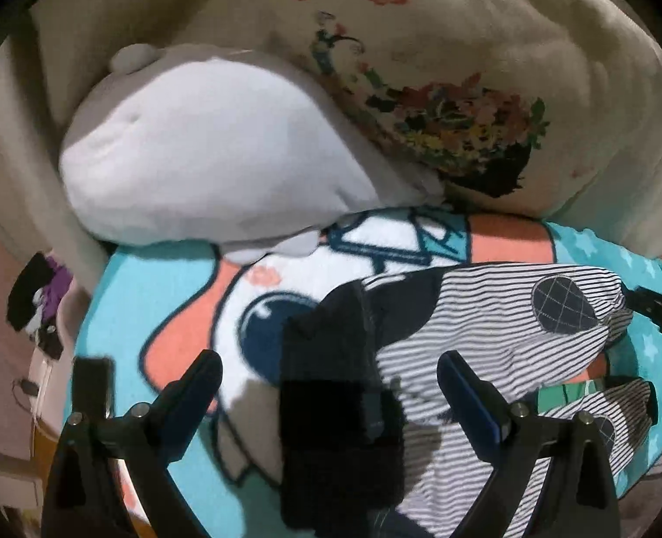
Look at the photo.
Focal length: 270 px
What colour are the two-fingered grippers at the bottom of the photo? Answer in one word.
Black
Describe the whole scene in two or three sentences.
Two black grippers reach in over a turquoise blanket with a cartoon character on it, where a striped garment with dark patches and some dark fabric are lying. Behind them are a plump pale plush toy and beige fabric with a colourful floral design. At the left edge, dark and purple items are piled on a pale chair-like object.
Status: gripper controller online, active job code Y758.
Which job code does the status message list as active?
The active job code is Y758.
Tell me the distance from the viewpoint to the white plush toy at x=210, y=156.
0.174m
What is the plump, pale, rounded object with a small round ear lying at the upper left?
A plush toy
Please compare the spot at x=341, y=353 and the turquoise cartoon blanket at x=158, y=296 and say which is nearer to the camera.
the spot at x=341, y=353
